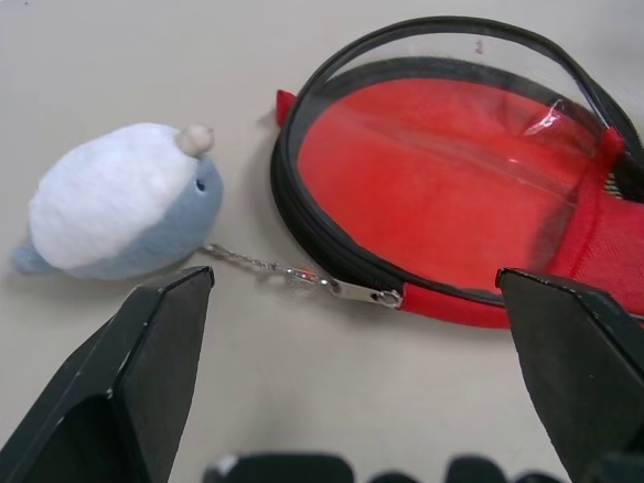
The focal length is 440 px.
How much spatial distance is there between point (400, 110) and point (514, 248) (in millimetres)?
98

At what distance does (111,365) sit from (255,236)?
0.165 metres

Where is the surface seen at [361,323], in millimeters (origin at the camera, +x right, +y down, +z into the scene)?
(18, 37, 198)

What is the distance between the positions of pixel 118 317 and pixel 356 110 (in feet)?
0.656

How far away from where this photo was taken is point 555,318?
3.16 inches

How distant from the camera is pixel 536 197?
0.215 m

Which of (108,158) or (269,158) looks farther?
(269,158)

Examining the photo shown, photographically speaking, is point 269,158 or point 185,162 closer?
point 185,162

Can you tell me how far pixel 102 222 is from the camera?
0.554 ft

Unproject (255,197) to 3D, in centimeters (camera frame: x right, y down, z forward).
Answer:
(-3.6, -2.4, 23.8)

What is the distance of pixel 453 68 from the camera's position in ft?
0.827

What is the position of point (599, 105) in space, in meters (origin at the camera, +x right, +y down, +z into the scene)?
(0.146, -0.072, 0.227)

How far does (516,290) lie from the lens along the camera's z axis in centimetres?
9.7

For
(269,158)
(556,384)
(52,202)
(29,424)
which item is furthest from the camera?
(269,158)

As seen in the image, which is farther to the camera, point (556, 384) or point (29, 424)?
point (556, 384)

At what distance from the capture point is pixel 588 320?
0.232 ft

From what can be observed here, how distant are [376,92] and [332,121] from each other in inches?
1.34

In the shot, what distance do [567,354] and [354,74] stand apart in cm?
21.2

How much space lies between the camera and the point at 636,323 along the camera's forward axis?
0.226 ft

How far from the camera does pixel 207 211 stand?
189 mm

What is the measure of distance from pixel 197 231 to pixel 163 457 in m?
0.129

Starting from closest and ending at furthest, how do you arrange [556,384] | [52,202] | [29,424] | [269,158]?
[29,424]
[556,384]
[52,202]
[269,158]

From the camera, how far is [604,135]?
0.218 meters
